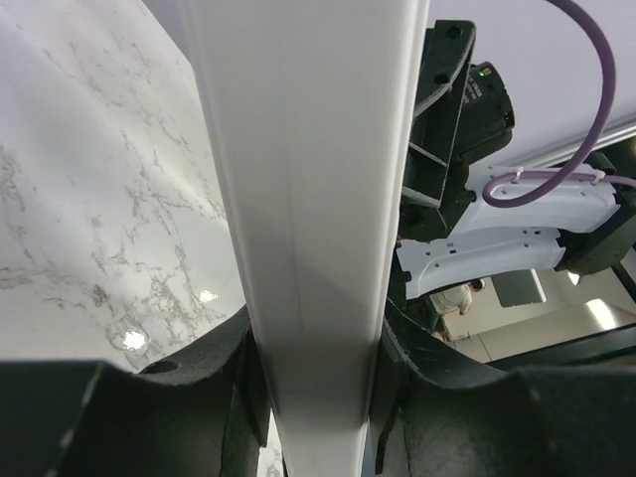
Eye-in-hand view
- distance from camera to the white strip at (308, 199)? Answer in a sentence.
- From the viewpoint of this photo, the white strip at (308, 199) is 7.4 cm away.
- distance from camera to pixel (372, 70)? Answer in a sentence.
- From the viewpoint of this photo, pixel (372, 70) is 6.1 cm away.
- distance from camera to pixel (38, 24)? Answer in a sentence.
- From the viewpoint of this photo, pixel (38, 24) is 26.9 cm away.
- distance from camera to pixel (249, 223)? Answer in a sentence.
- From the viewpoint of this photo, pixel (249, 223) is 7.7 cm away.
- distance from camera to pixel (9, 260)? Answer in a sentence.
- From the viewpoint of this photo, pixel (9, 260) is 19.4 cm away.
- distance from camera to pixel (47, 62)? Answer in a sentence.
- From the viewpoint of this photo, pixel (47, 62) is 26.4 cm away.
